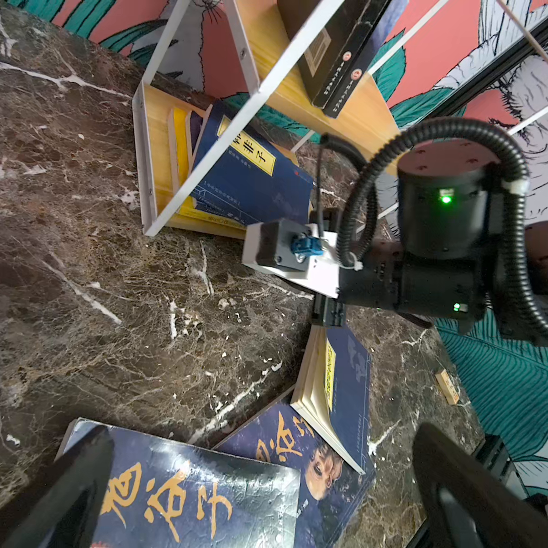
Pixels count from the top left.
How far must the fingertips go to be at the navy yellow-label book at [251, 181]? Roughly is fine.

342 millimetres.

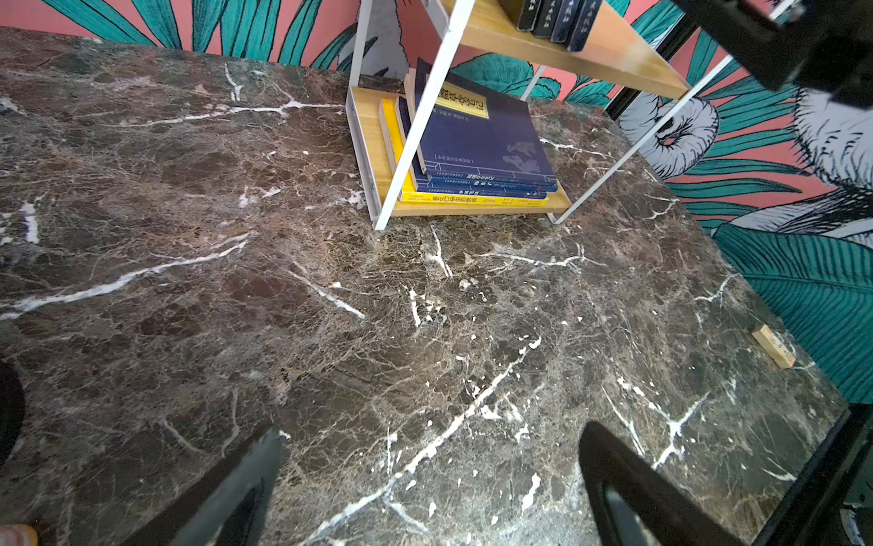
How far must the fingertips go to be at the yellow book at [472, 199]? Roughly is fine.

307 millimetres.

